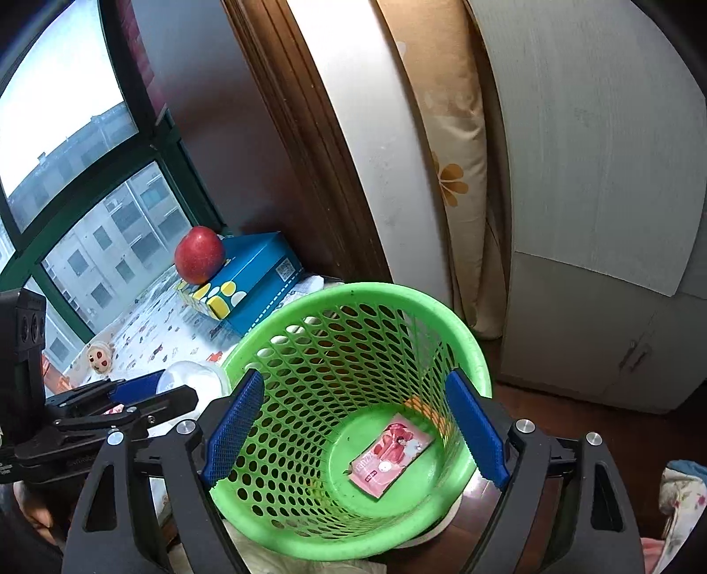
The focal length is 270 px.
viewer distance to the pink wrapper near <390, 457>: 35.2 cm.
range to the spot at pixel <451, 272>: 76.5 cm.
farther-by the spot at pixel <389, 408> vs the spot at pixel <230, 81>: 19.1 cm.
the spot at pixel <456, 198> or the spot at pixel <427, 306> nearer camera: The spot at pixel <427, 306>.
